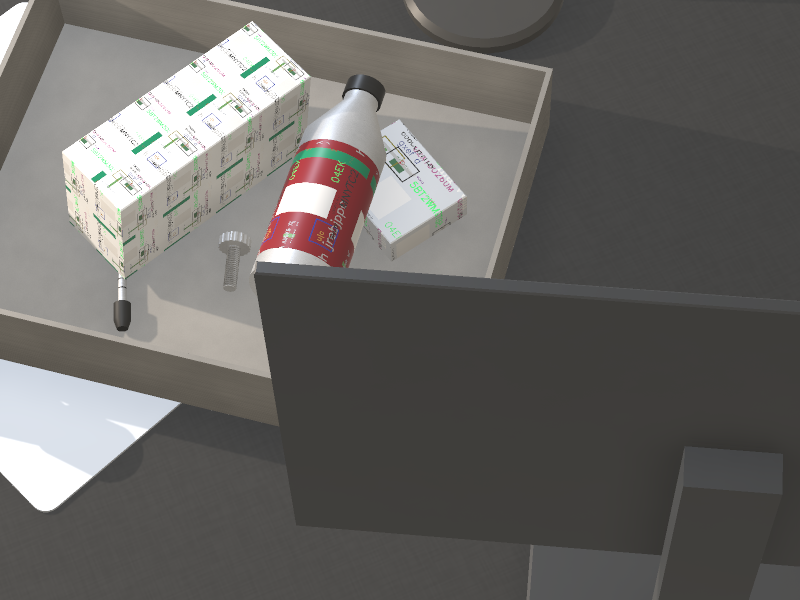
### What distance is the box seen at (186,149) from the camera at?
151 centimetres.

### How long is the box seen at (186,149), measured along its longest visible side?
20 centimetres.

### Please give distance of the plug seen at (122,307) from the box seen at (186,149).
13 centimetres.

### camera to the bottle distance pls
151 centimetres.

